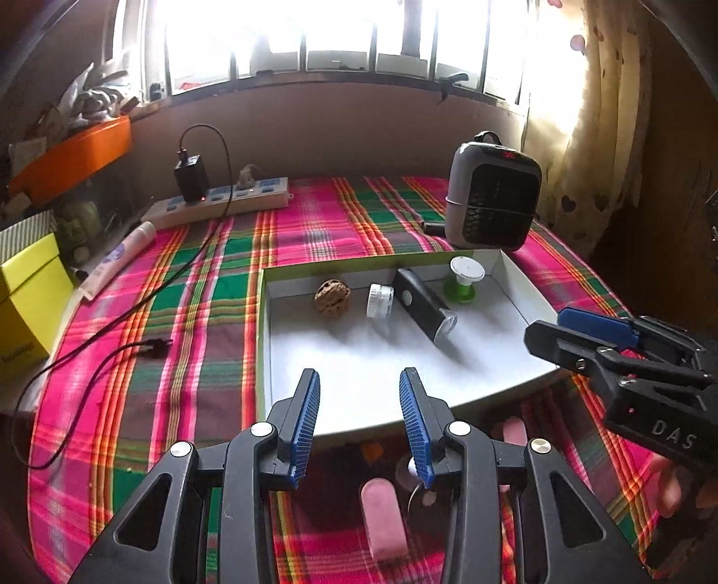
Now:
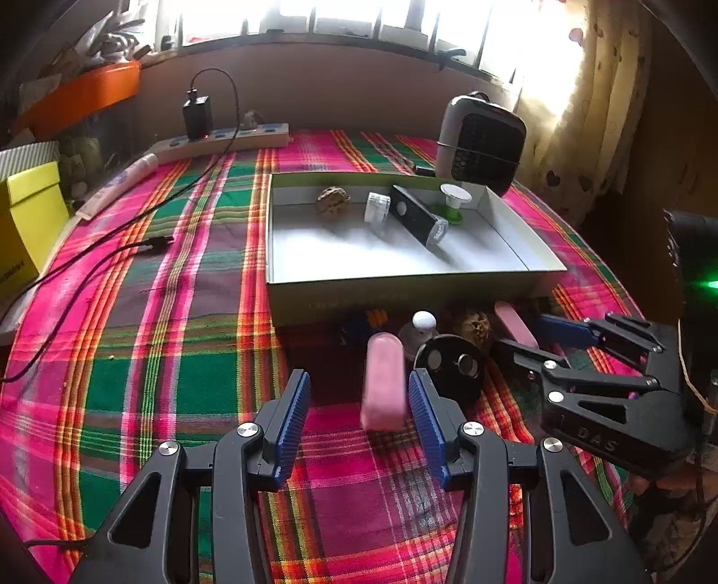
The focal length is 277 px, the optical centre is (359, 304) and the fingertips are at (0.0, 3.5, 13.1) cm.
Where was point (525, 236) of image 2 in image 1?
[542, 311]
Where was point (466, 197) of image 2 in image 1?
[477, 274]
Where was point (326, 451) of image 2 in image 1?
[328, 568]
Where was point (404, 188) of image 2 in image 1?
[410, 271]
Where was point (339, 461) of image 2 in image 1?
[341, 575]
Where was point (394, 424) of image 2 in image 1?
[397, 553]
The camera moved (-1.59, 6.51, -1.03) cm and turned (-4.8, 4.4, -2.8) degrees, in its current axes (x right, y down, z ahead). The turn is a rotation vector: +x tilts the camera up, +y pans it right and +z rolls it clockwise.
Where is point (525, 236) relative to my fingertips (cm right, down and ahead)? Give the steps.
Same point in image 1: (542, 311)
Lens distortion: too large to triangulate
Depth by eye ~ 23.8 cm
Right of the camera ~ 16.8 cm
Down from the camera ~ -7.0 cm
From the fingertips = (right, down, depth) - fingertips = (16.8, -7.0, 23.8) - (0.0, 3.5, 13.1) = (16.8, -10.5, 10.7) cm
Between the fingers? no
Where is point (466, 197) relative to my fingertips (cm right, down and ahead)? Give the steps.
Same point in image 1: (477, 274)
Lens distortion: too large to triangulate
Depth by eye ~ 24.9 cm
Right of the camera ~ 10.7 cm
Down from the camera ~ -10.7 cm
From the fingertips = (right, down, depth) - fingertips = (10.7, -10.7, 24.9) - (0.0, 3.5, 13.1) = (10.7, -14.2, 11.8) cm
Between the fingers? no
